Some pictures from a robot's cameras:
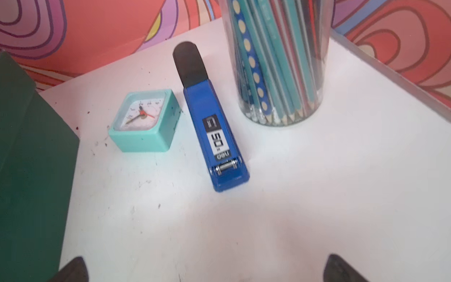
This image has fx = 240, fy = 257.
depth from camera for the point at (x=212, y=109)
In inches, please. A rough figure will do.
8
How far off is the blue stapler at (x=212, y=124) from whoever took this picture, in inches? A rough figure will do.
8
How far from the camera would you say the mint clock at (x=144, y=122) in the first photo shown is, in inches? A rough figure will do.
10
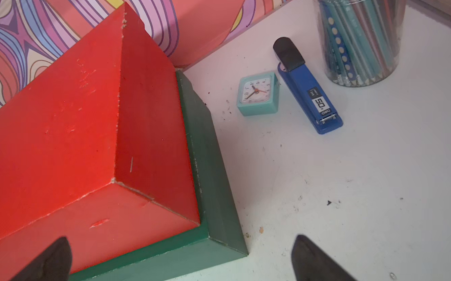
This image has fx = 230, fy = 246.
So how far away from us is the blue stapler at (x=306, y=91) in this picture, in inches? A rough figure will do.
13
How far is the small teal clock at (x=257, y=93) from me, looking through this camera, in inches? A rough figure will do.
16
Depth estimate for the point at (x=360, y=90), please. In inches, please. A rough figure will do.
14
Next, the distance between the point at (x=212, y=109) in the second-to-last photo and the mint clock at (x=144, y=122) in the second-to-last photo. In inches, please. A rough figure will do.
3
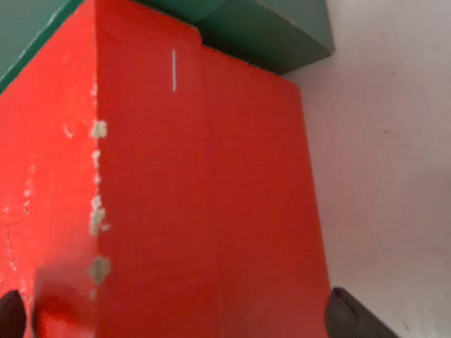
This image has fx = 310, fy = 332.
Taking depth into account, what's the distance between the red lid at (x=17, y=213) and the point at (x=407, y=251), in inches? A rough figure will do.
6
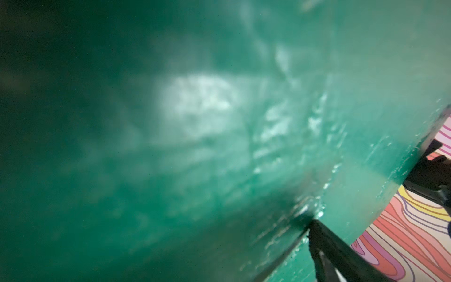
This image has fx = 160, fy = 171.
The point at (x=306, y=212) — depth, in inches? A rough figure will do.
3
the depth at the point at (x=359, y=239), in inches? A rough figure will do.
24
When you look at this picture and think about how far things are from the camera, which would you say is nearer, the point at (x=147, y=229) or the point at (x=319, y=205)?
point at (x=147, y=229)
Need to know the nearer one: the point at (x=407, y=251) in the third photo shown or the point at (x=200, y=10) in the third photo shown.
point at (x=200, y=10) in the third photo shown
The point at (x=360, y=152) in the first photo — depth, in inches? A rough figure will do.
8
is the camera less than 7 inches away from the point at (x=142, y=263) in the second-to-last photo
Yes.
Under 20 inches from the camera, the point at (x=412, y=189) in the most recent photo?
Yes.
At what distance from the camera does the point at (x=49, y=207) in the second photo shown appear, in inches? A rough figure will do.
6
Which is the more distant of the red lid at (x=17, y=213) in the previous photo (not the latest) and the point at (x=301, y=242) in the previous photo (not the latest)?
point at (x=301, y=242) in the previous photo (not the latest)
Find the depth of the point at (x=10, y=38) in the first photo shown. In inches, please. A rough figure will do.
14
